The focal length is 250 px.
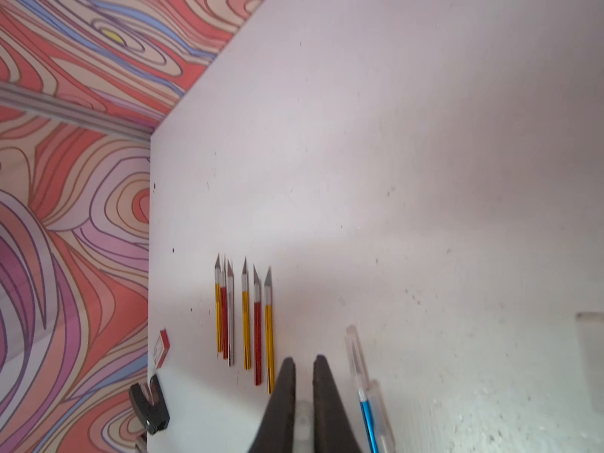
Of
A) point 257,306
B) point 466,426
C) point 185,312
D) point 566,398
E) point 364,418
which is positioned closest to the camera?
point 566,398

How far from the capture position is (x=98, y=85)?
21.76 inches

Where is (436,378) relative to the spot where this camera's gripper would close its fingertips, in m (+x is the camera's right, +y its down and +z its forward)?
(0.097, 0.054, 0.089)

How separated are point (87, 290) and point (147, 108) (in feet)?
1.386

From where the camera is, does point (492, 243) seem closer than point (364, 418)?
Yes

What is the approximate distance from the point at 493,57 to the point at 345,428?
8.95 inches

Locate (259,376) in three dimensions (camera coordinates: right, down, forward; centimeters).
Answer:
(-5.2, 17.5, 31.8)

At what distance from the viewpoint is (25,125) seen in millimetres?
566

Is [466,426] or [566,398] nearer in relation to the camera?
[566,398]

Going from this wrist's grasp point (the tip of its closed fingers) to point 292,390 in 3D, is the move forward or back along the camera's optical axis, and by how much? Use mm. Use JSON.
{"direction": "back", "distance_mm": 22}

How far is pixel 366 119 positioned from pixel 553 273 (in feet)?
0.577

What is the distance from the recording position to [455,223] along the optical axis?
0.598 ft

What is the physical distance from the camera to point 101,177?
64.7 centimetres

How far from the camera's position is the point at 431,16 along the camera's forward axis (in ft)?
0.669

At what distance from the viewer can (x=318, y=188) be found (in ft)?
0.903

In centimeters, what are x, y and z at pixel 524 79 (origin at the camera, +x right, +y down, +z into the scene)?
(14.4, -8.9, 16.1)

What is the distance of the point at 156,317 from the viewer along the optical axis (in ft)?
1.881

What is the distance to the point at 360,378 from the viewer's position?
0.737 ft

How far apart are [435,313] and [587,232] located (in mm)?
97

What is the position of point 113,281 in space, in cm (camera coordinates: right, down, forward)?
(-46.0, 12.5, 63.0)

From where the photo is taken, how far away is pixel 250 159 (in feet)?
1.209

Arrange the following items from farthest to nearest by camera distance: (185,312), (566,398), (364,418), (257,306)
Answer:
(185,312) → (257,306) → (364,418) → (566,398)

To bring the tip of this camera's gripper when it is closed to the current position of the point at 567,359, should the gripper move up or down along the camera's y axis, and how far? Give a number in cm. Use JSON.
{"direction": "down", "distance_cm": 2.0}

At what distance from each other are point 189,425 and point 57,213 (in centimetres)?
51.5

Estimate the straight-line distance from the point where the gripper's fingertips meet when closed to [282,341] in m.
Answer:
0.218

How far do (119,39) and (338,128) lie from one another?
449mm
